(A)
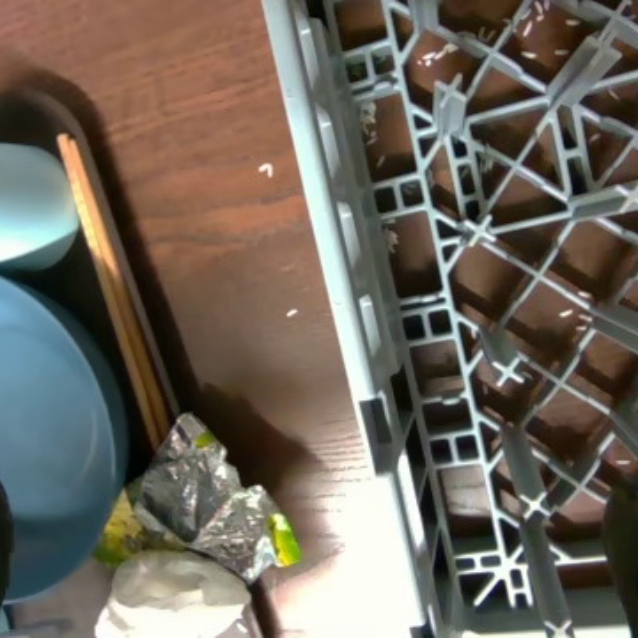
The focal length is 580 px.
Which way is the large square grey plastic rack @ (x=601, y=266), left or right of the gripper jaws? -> right
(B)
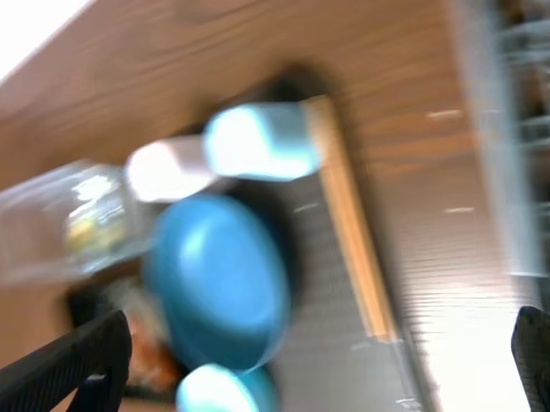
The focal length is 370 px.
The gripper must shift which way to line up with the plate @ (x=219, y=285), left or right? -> left
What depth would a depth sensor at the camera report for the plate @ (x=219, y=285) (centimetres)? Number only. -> 46.6
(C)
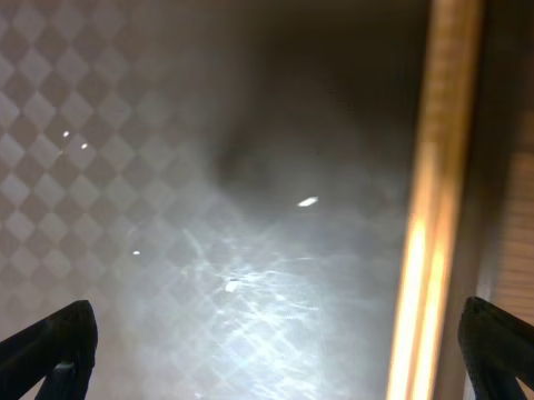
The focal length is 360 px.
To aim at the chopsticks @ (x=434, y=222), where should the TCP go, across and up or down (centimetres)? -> right: 5.9; up: 0.5
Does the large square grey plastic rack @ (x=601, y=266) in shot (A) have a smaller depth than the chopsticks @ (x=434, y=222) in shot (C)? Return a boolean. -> False
